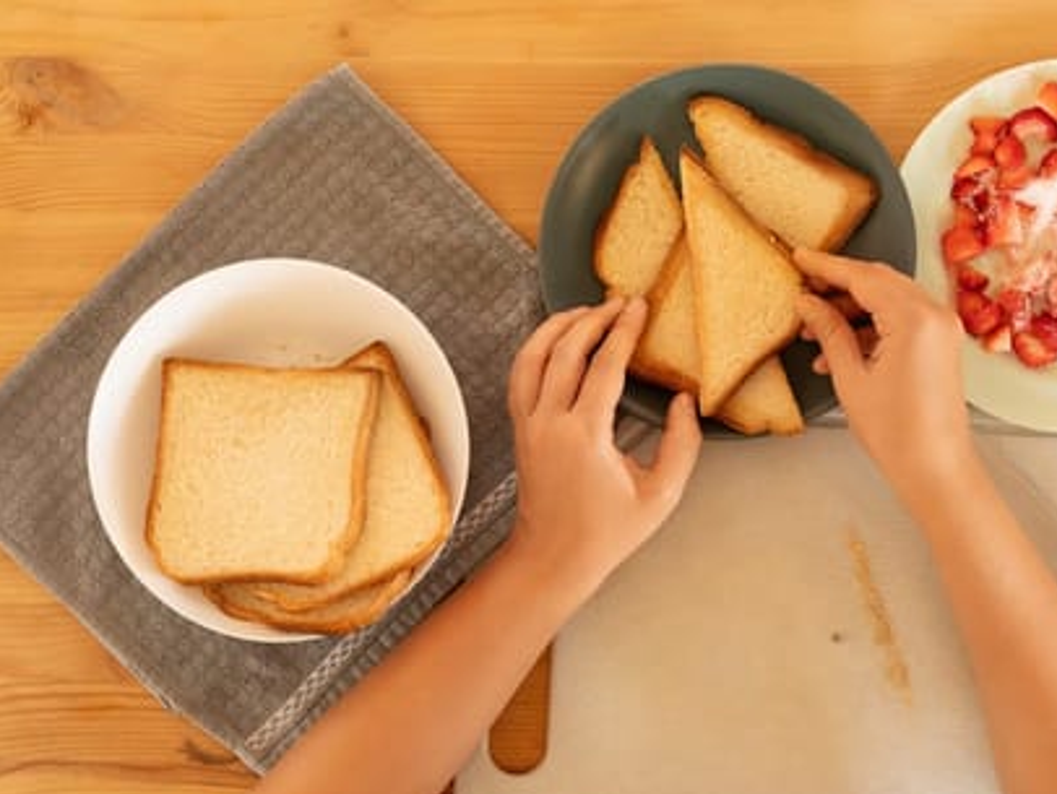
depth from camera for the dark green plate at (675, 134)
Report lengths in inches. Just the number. 40
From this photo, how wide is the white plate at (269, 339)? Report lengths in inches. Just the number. 8
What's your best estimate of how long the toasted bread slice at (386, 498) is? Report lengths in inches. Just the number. 5
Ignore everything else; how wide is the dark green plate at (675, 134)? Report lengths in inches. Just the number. 8
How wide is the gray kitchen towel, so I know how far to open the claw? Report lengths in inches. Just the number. 10
